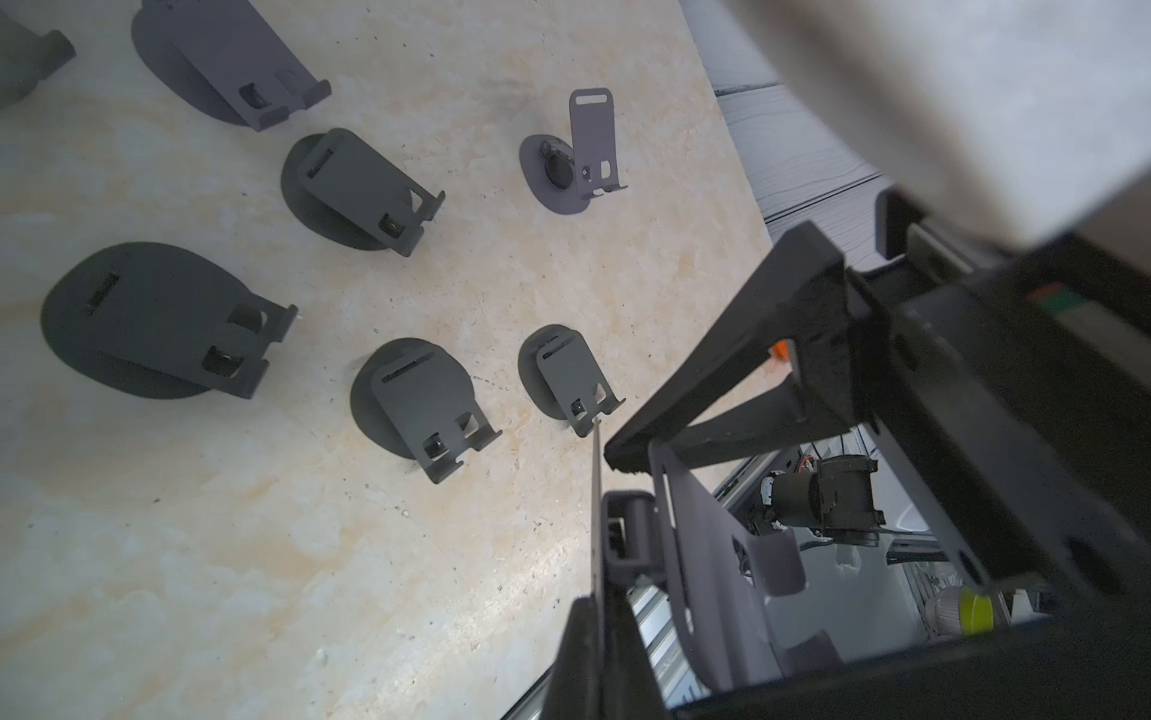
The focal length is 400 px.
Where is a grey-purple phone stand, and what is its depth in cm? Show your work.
Location: (553, 171)
Edges: (520, 160), (615, 145)
Apparent size = √((615 − 520)² + (160 − 145)²) = 96 px
Real size ≈ 9.7 cm
Depth = focal length × real size ÷ apparent size = 400 × 9.7 ÷ 96 = 40.4 cm
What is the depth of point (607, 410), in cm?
38.5
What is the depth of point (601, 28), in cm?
52.3
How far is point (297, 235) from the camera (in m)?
0.275
